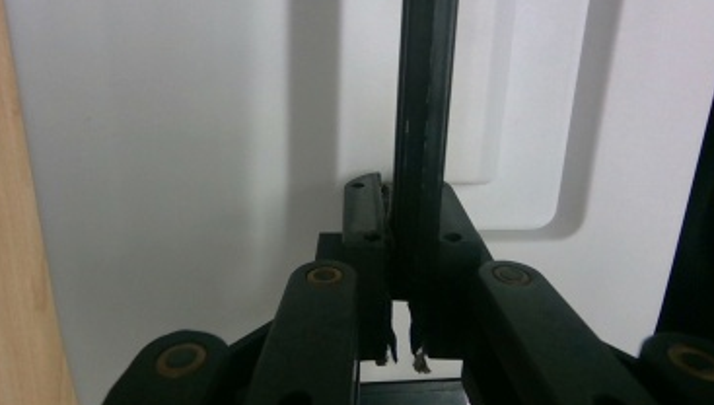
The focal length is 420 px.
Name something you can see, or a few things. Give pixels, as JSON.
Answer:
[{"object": "black handle bar", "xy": [423, 100]}, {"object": "white lid", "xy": [183, 139]}]

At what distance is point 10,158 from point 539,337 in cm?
28.5

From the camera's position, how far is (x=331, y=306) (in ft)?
0.221

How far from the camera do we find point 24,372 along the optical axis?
0.272 m

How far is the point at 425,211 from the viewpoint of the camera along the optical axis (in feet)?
0.270

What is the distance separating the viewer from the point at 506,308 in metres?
0.067

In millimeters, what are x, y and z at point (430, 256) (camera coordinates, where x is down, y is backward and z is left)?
(10, -83, -14)

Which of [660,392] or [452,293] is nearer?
[660,392]

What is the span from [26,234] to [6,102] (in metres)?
0.077

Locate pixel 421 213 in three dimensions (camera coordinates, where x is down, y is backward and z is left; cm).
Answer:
(0.2, -8.2, -1.2)

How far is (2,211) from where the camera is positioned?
0.795ft

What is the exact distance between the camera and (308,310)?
6.6cm

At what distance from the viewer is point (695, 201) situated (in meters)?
0.284

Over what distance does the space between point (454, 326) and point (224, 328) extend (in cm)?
12.9

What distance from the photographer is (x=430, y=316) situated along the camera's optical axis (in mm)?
83
